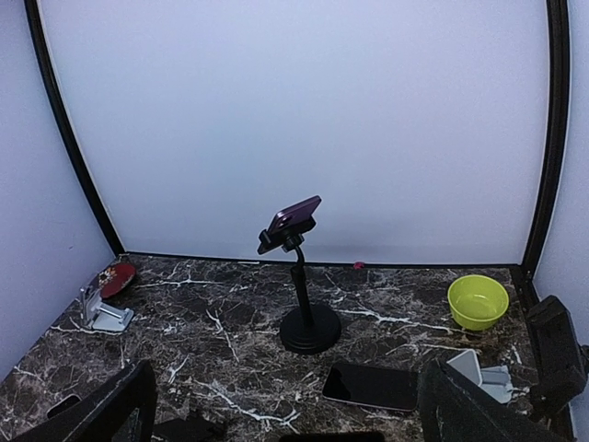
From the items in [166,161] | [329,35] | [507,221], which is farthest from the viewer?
[166,161]

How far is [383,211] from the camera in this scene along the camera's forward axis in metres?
0.629

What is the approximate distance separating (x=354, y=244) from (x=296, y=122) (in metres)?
0.294

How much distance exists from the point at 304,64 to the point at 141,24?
1.275 feet

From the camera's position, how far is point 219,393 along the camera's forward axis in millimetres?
467

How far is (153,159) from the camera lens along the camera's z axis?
744 millimetres

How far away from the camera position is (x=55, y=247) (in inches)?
30.13

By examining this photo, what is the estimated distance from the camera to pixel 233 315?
625mm

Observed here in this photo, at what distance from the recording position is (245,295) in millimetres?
675

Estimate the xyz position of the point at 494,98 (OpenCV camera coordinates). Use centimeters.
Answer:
(36.8, -21.8, 44.3)

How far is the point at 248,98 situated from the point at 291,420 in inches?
22.61

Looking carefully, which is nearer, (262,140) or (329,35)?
(329,35)

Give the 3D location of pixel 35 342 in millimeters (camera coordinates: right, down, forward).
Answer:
(-718, 344, 662)

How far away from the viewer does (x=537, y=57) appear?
37.4cm

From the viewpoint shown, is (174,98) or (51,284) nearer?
(174,98)

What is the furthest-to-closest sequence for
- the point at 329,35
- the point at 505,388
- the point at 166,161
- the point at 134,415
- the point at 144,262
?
the point at 144,262 > the point at 166,161 > the point at 329,35 > the point at 505,388 > the point at 134,415

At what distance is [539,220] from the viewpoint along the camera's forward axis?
0.495 metres

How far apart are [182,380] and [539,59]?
854mm

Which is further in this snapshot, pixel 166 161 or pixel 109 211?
pixel 109 211

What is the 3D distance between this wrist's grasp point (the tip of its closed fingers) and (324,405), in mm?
399

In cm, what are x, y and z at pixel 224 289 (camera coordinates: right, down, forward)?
(-14.1, 15.5, 70.5)

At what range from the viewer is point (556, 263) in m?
0.453

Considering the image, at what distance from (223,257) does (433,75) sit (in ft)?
2.195

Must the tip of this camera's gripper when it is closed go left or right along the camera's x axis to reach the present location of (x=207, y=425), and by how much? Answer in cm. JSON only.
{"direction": "left", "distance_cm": 12.3}

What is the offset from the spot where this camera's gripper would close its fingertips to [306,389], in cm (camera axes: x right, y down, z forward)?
(3.3, 21.1, 35.4)

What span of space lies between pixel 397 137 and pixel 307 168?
0.190 metres

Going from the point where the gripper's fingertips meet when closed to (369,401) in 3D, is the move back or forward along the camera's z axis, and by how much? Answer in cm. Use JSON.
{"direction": "forward", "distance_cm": 30.6}
